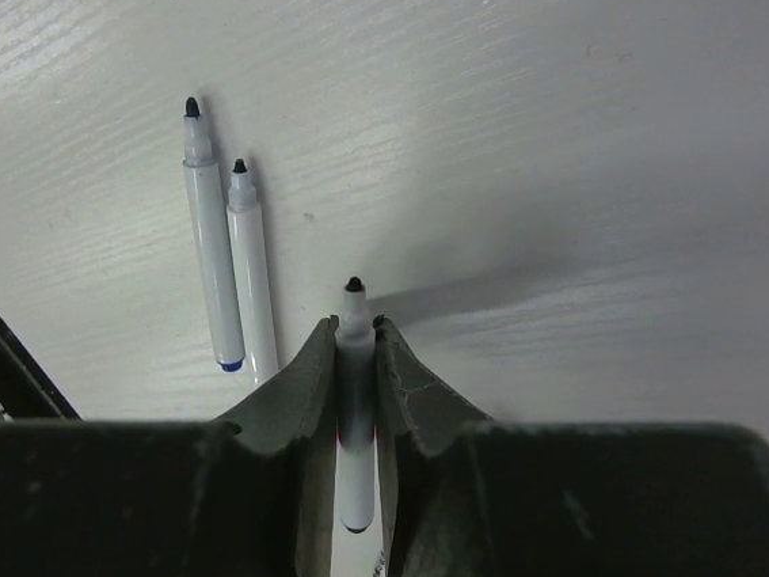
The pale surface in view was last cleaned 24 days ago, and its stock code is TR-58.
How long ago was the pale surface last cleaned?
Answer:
The pale surface was last cleaned 24 days ago.
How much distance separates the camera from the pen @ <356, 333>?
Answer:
approx. 5.0 inches
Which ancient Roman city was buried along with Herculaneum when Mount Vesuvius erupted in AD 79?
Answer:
The city of Pompeii was buried by the eruption.
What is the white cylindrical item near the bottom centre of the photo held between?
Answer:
It is held between two dark gripper jaws.
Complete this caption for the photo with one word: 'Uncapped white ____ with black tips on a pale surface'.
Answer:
Markers
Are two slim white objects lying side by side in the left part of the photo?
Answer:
Yes, they are.
